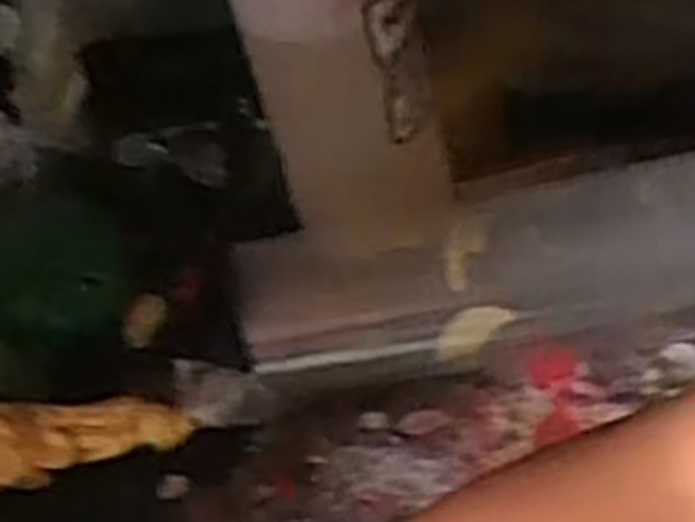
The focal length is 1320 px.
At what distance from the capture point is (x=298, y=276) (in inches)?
24.37

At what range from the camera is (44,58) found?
827mm

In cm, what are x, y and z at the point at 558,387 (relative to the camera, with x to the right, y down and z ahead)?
(9.7, 5.8, 60.2)

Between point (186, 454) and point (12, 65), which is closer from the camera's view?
point (186, 454)

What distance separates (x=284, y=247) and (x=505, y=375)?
11.8cm

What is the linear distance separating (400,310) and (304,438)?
0.076 m

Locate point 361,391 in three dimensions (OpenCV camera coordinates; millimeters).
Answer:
(7, 60, 610)

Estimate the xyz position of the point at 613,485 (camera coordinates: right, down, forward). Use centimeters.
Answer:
(7.3, 6.2, 36.0)

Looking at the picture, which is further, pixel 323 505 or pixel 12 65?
pixel 12 65

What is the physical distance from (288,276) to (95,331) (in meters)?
0.111

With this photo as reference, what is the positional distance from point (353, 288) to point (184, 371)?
8.6 centimetres

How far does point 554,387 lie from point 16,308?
26.4cm

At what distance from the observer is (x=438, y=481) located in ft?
1.923

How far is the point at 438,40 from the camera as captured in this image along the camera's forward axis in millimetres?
733

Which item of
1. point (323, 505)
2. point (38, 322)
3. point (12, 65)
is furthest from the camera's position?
point (12, 65)

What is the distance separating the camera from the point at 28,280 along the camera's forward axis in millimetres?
691

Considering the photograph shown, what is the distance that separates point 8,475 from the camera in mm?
615

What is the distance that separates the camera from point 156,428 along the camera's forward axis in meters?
0.617

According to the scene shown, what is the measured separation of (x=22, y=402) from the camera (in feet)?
2.091

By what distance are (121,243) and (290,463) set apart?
0.178m

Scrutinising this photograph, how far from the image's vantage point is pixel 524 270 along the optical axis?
1.945ft

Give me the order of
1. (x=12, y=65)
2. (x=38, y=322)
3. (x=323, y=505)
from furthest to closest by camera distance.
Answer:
(x=12, y=65)
(x=38, y=322)
(x=323, y=505)
